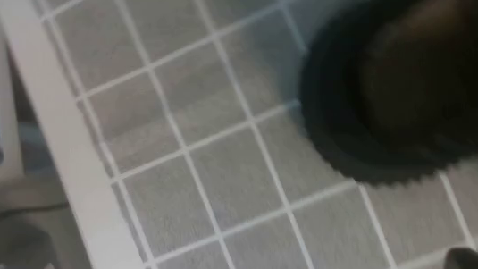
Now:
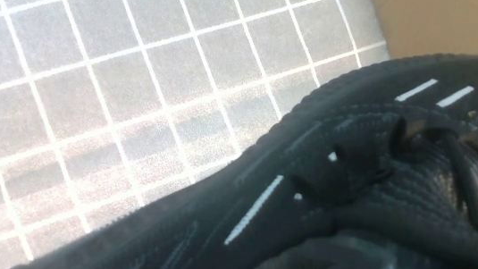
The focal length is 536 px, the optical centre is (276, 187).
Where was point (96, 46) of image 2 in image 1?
out of view
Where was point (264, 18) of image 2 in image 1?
out of view
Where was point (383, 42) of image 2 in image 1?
out of view
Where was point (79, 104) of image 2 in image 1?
out of view
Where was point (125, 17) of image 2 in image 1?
out of view
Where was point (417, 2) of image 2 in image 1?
out of view
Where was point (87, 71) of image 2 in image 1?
out of view
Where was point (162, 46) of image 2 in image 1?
out of view
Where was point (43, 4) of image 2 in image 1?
out of view
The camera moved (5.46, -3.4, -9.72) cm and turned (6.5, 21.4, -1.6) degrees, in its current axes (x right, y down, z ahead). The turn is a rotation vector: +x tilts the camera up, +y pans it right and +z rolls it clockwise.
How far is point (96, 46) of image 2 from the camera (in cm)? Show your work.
Match in image 1: out of view, so can't triangulate
Depth ~ 37.8 cm
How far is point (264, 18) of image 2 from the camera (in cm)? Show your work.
Match in image 1: out of view, so can't triangulate
Depth ~ 41.1 cm
